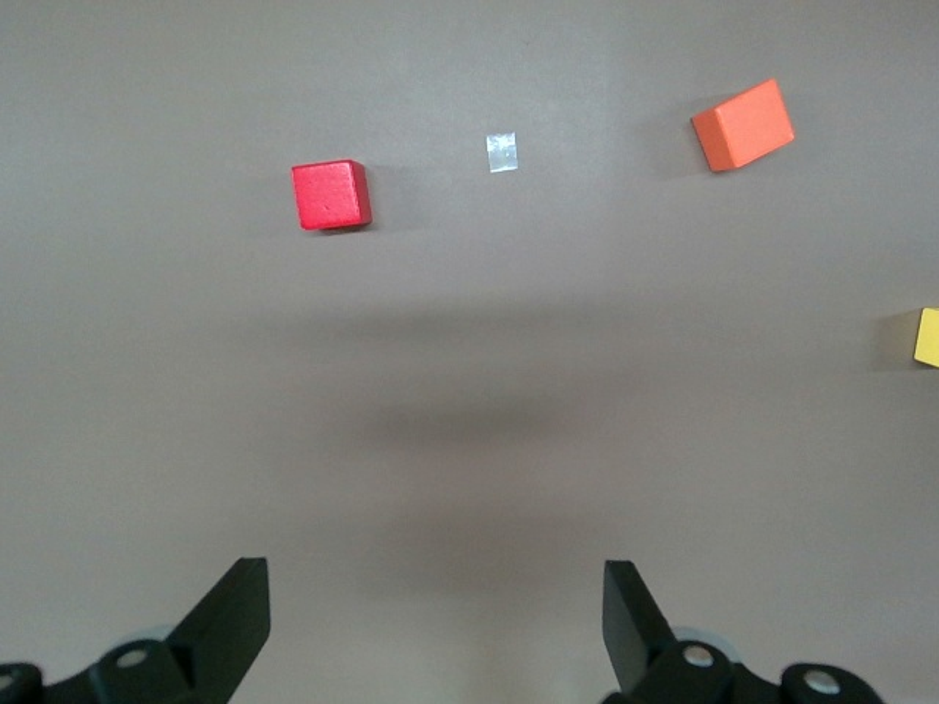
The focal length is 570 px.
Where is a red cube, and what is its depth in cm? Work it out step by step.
Pixel: (330, 195)
Endpoints: (295, 200), (368, 191)
Size in pixels = sqrt((368 - 295)^2 + (200 - 191)^2) = 74 px
Physical size ≈ 5.8 cm
Depth = focal length * physical size / size in pixels = 570 * 5.8 / 74 = 44.7 cm
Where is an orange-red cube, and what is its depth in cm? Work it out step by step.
Pixel: (743, 125)
Endpoints: (729, 97), (758, 158)
Size in pixels = sqrt((758 - 729)^2 + (158 - 97)^2) = 68 px
Physical size ≈ 5.2 cm
Depth = focal length * physical size / size in pixels = 570 * 5.2 / 68 = 43.6 cm
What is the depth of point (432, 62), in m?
0.462
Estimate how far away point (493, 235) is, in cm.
49.9
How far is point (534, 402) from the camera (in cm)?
53.9
